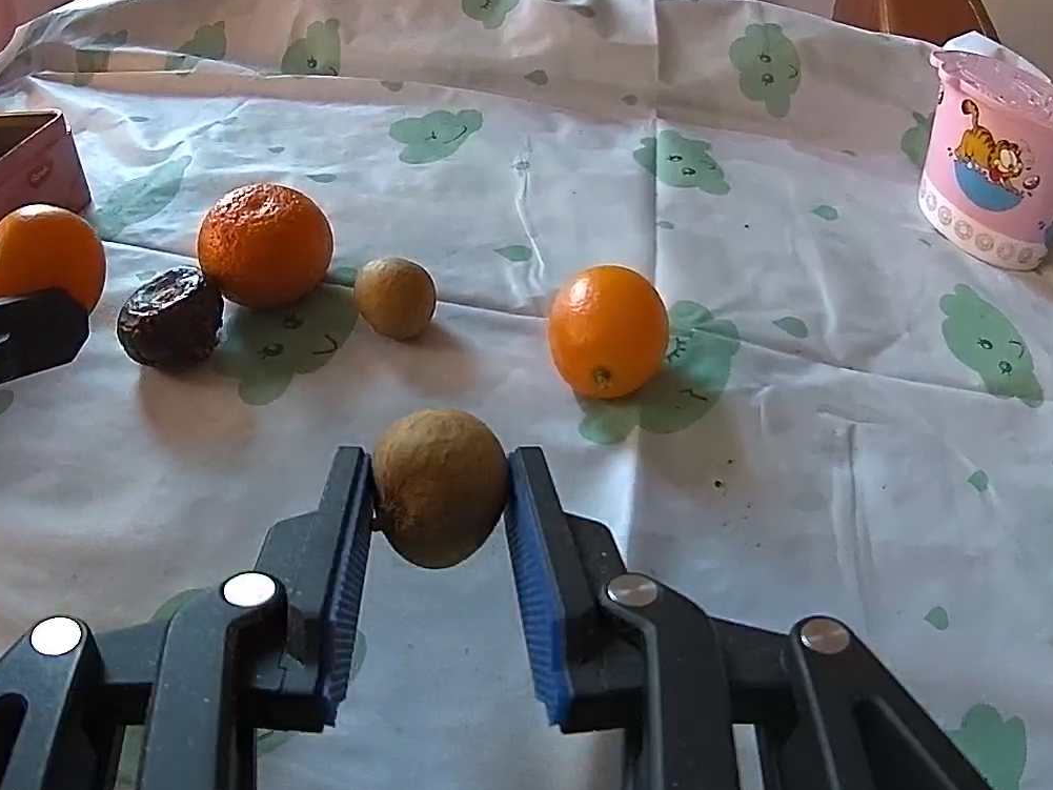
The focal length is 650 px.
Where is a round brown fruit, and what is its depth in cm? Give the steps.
Pixel: (439, 465)
Opposite edges: (437, 409), (447, 566)
Size in pixels = √((447 - 437)² + (566 - 409)²) = 157 px
Actual size ≈ 2.8 cm
Distance from the camera = focal length × actual size / size in pixels = 650 × 2.8 / 157 = 11.6 cm
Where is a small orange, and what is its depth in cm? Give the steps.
Pixel: (609, 327)
Opposite edges: (608, 265), (608, 398)
Size in pixels = 398 - 265 = 133 px
Actual size ≈ 3.7 cm
Distance from the camera = focal length × actual size / size in pixels = 650 × 3.7 / 133 = 18.1 cm
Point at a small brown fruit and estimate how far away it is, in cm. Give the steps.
Pixel: (392, 289)
Opposite edges: (394, 258), (394, 338)
Size in pixels = 338 - 258 = 80 px
Actual size ≈ 2.5 cm
Distance from the camera = focal length × actual size / size in pixels = 650 × 2.5 / 80 = 20.3 cm
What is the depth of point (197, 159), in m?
0.309
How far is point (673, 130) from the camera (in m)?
0.322
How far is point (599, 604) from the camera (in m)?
0.076
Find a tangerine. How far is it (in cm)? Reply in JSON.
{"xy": [42, 246], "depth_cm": 13.4}
